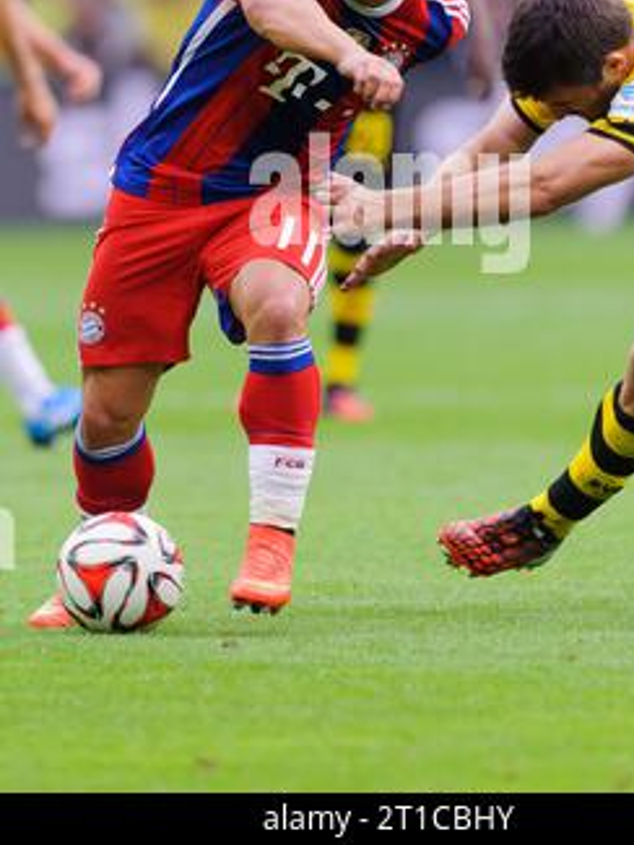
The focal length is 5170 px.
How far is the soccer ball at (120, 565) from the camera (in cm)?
1225.0
